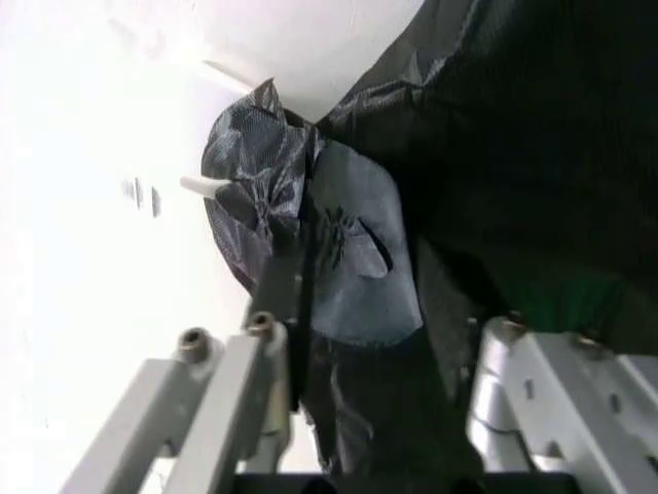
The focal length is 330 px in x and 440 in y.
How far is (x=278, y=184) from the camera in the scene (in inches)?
4.20
